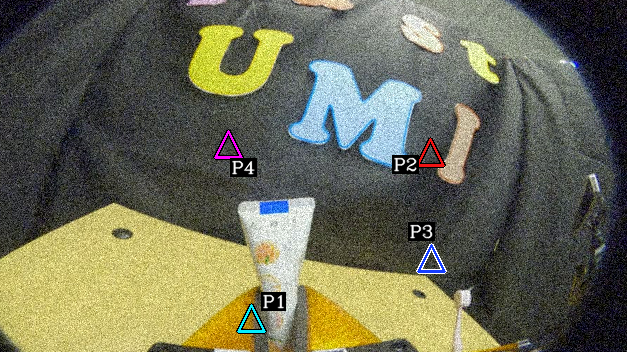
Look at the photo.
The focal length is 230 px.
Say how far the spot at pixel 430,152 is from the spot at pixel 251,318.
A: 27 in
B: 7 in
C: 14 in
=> A
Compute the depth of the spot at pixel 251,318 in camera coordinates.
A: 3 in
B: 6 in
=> A
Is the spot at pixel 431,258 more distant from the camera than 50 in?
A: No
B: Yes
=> A
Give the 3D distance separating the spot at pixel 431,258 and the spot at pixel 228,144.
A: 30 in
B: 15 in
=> A
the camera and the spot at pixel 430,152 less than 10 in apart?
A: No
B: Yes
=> A
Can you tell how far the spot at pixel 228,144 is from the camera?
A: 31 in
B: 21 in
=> B
